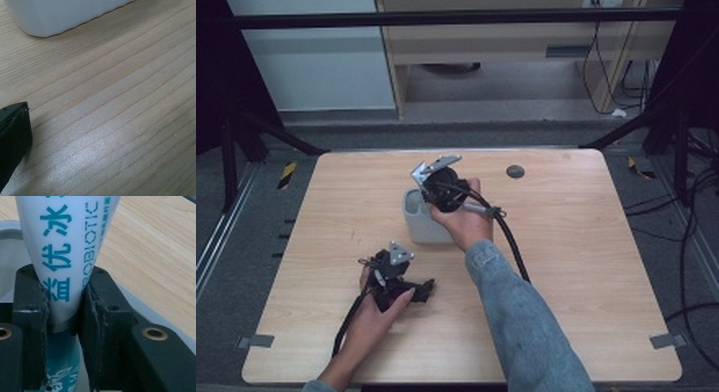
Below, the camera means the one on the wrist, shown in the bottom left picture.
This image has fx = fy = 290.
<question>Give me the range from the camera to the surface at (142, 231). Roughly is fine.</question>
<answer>312 mm.</answer>
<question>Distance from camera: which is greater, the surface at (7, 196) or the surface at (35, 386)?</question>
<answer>The surface at (7, 196).</answer>
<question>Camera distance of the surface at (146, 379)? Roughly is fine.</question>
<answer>66 mm.</answer>
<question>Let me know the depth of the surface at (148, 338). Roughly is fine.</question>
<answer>74 mm.</answer>
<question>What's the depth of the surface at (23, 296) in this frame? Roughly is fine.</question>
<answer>82 mm.</answer>
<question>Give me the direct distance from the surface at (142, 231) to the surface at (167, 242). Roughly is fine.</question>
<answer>27 mm.</answer>
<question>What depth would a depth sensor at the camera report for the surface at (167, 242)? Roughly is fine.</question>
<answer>313 mm.</answer>
